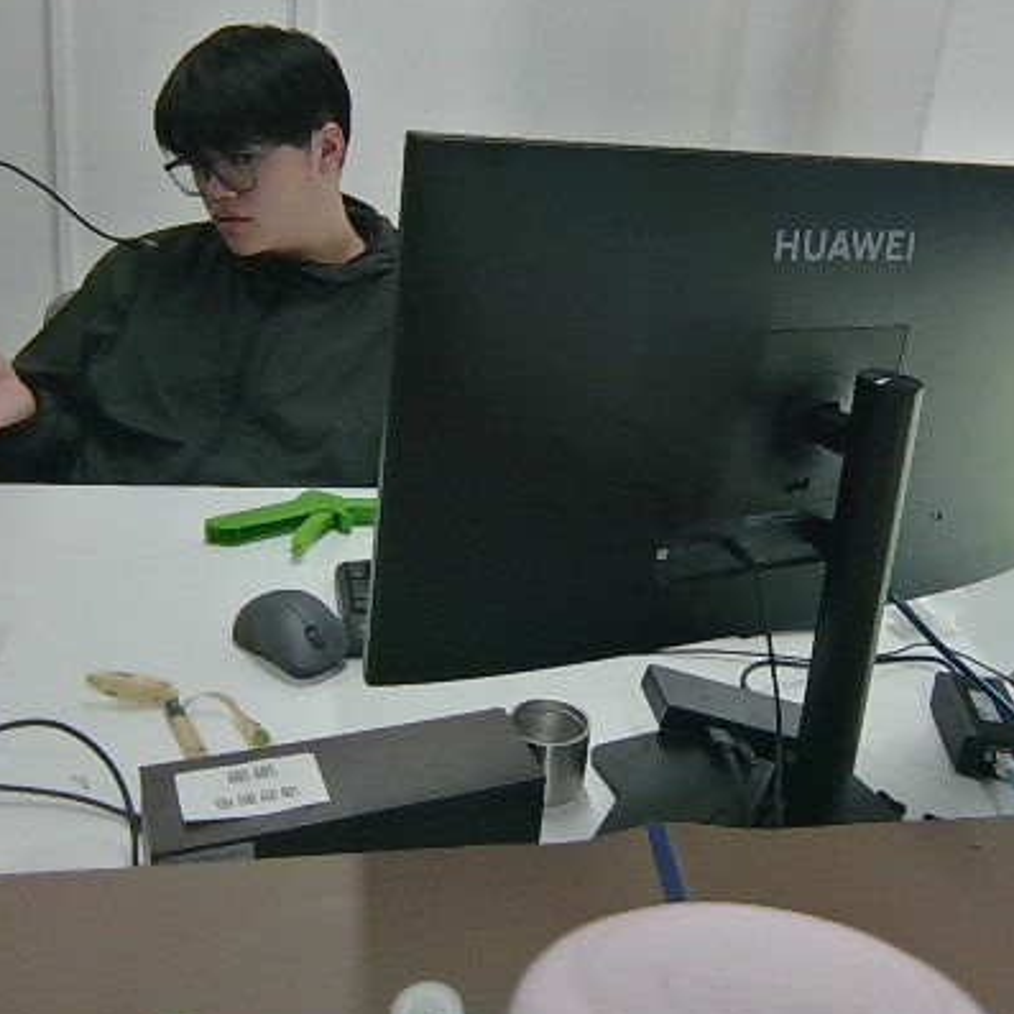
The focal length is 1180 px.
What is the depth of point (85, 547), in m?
1.057
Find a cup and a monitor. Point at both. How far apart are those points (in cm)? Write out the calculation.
Cup: pixel (552, 729), depth ≈ 80.7 cm
Monitor: pixel (642, 333), depth ≈ 64.8 cm
Offset across the image ≈ 26.4 cm
Depth offset = 80.7 - 64.8 = 15.9 cm
Distance = sqrt(offset across the image^2 + depth offset^2) = sqrt(26.4^2 + 15.9^2) = 30.8 cm
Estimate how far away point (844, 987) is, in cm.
13.9
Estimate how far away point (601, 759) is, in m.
0.843
